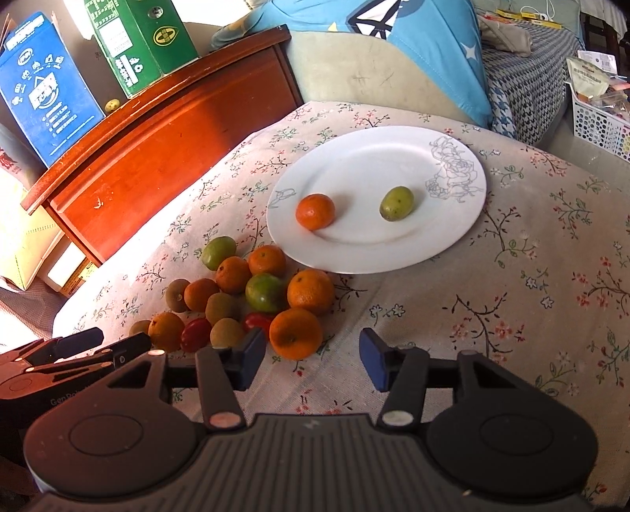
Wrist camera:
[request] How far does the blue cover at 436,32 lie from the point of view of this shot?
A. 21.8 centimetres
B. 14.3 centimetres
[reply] A
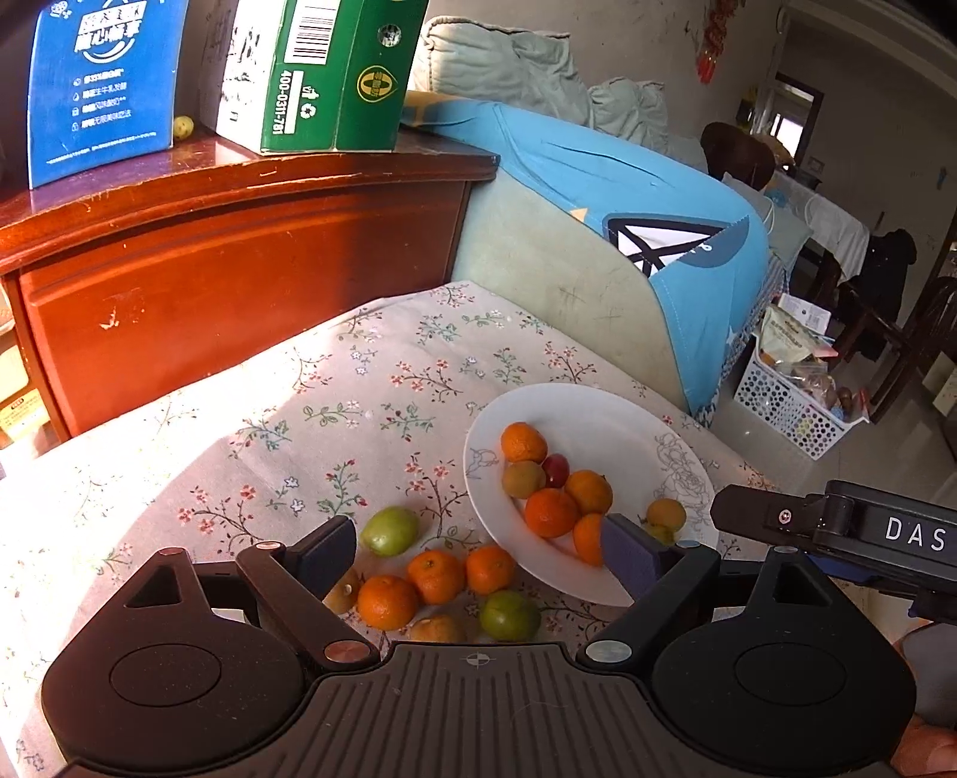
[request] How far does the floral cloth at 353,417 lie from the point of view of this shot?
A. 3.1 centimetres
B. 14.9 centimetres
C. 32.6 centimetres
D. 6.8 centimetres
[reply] C
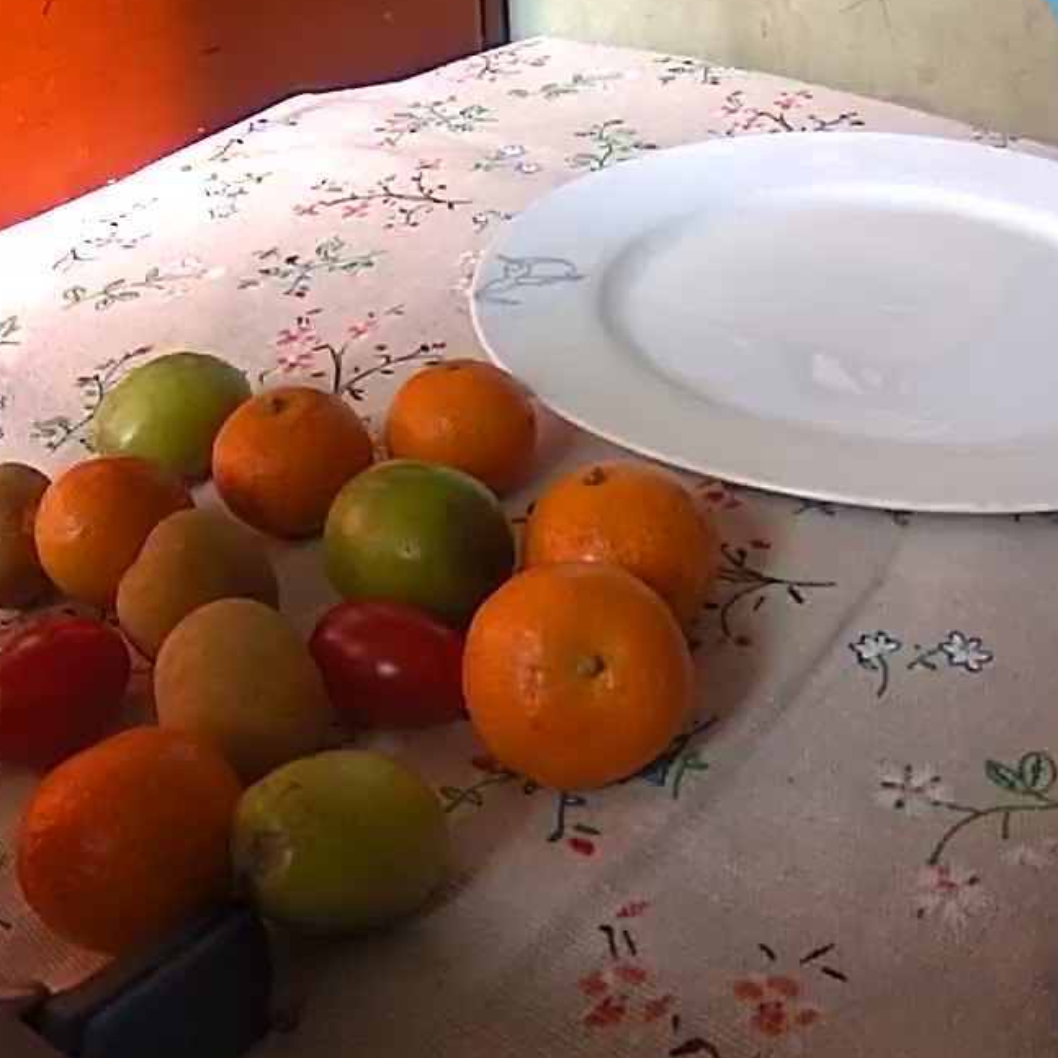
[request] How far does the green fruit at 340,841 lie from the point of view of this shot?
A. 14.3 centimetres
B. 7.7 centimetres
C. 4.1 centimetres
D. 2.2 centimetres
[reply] A
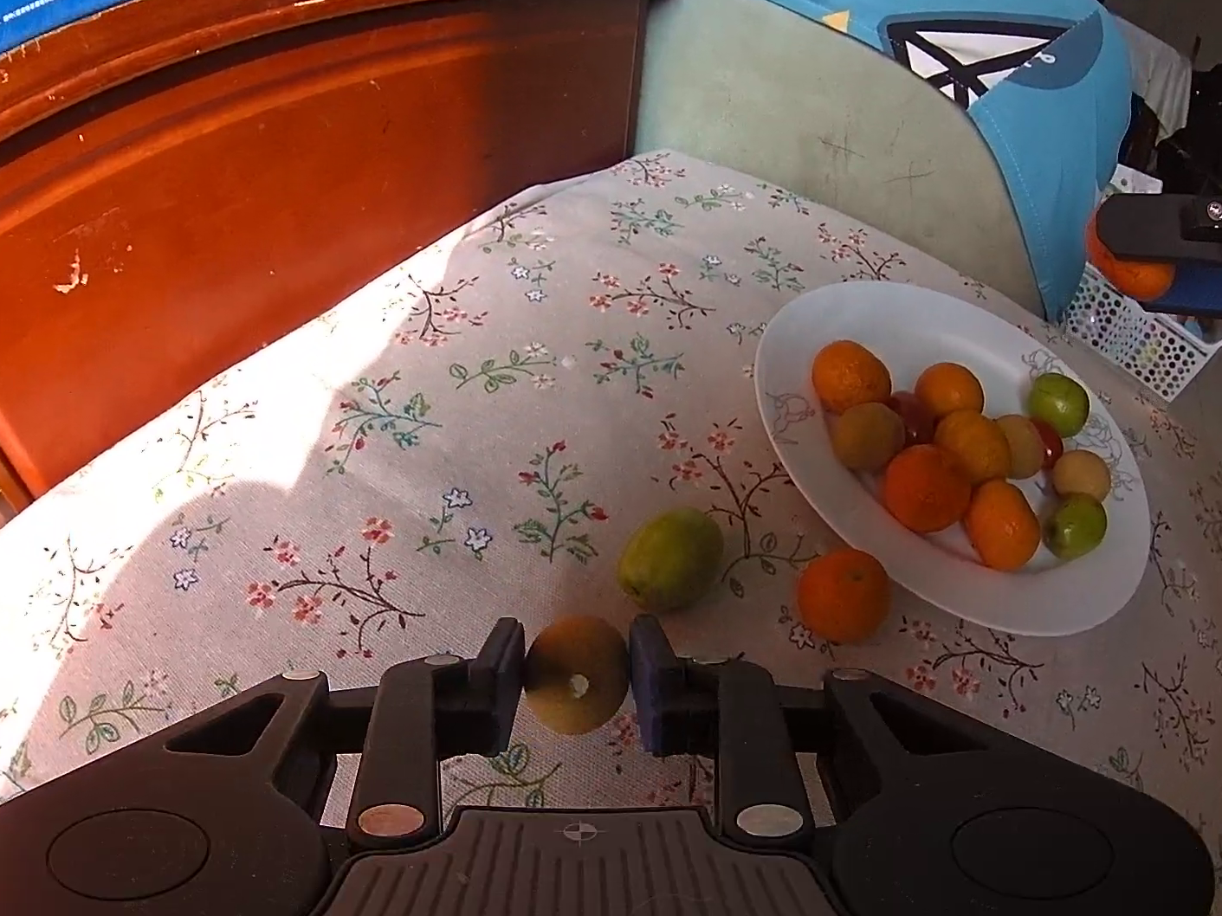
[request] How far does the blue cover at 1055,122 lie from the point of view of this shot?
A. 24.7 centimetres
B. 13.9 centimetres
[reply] A
